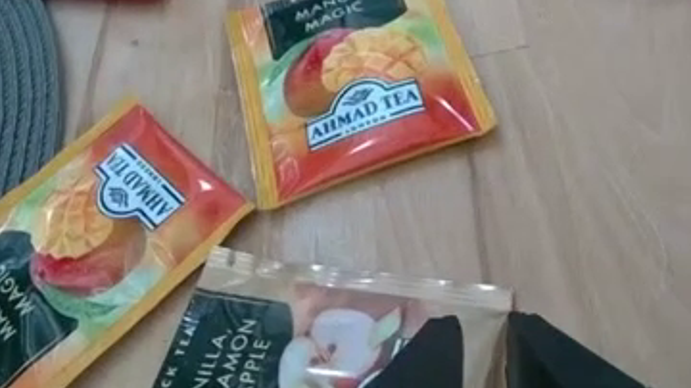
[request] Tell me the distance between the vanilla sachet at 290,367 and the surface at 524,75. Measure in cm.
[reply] 9.5 centimetres.
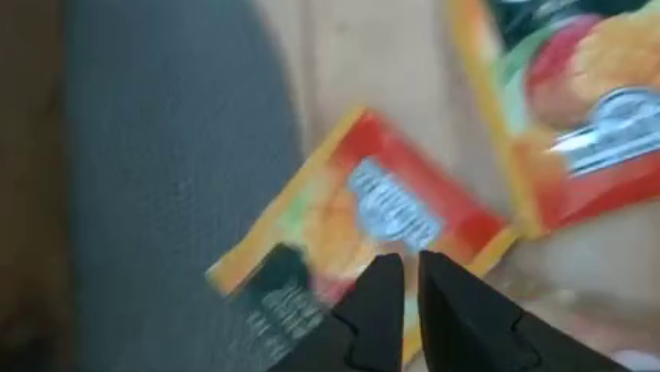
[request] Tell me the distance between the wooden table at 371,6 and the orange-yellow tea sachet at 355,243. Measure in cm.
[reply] 7.7 centimetres.
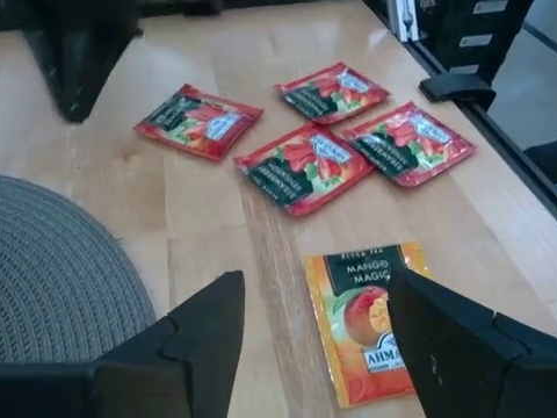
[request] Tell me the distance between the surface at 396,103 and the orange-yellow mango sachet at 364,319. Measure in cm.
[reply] 19.0 centimetres.
